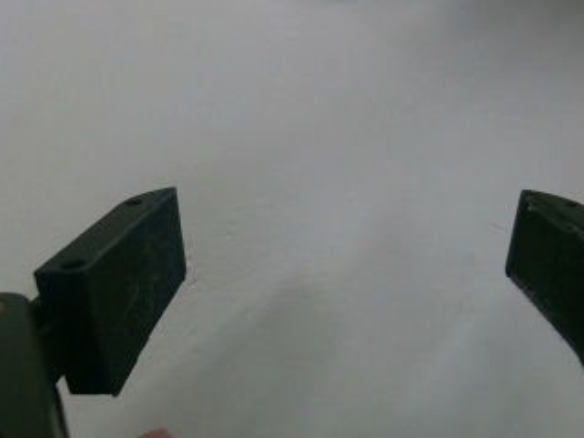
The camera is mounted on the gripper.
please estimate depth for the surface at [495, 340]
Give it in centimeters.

Around 13.6 centimeters.

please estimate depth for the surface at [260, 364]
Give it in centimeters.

Around 13.1 centimeters.

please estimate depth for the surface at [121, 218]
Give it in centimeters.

Around 8.7 centimeters.

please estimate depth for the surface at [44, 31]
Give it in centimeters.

Around 21.2 centimeters.

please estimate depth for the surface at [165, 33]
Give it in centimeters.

Around 21.4 centimeters.

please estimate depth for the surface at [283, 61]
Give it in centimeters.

Around 20.7 centimeters.

